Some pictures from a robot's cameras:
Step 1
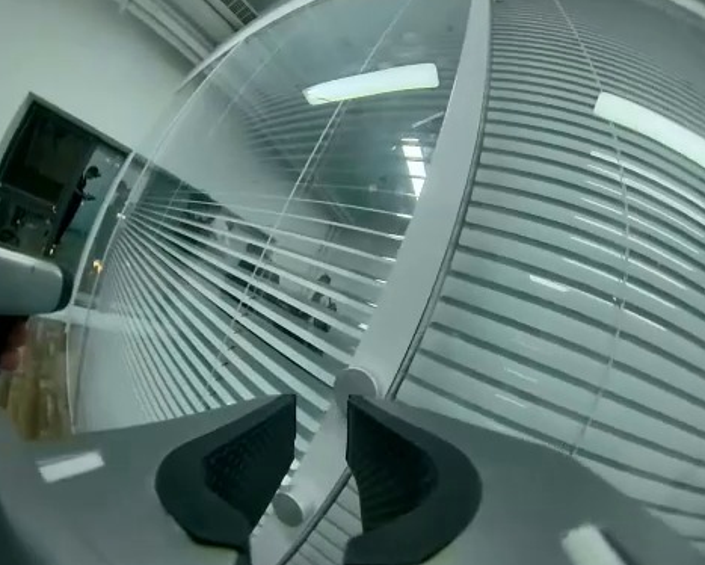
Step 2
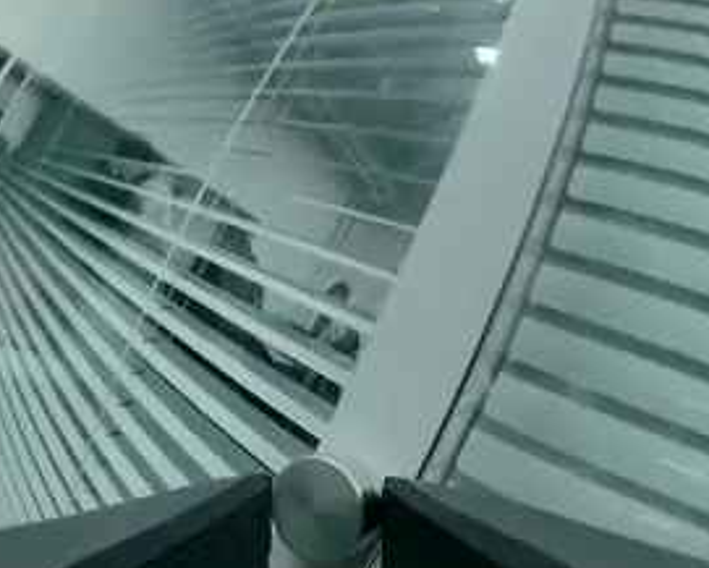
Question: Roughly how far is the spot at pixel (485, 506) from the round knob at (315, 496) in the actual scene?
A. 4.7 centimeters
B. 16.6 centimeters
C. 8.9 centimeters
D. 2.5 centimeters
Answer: A

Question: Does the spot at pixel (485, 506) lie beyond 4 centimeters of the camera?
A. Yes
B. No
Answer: A

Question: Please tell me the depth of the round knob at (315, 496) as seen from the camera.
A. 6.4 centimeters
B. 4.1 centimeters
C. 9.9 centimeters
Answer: C

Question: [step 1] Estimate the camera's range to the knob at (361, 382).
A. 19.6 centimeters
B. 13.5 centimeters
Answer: B

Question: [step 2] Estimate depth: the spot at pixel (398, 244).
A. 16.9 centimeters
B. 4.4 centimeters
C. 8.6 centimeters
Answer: A

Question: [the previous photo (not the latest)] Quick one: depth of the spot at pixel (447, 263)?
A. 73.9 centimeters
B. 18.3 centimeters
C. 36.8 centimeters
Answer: B

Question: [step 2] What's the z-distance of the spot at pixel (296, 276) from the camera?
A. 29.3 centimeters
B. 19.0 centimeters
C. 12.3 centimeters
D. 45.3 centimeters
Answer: B

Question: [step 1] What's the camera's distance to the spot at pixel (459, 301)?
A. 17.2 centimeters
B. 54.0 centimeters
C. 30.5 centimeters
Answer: A

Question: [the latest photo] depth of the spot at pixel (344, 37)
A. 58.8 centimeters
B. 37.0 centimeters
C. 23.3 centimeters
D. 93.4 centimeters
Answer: C

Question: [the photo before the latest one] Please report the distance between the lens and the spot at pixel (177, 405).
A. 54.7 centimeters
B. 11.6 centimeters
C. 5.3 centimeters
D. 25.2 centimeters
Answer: D

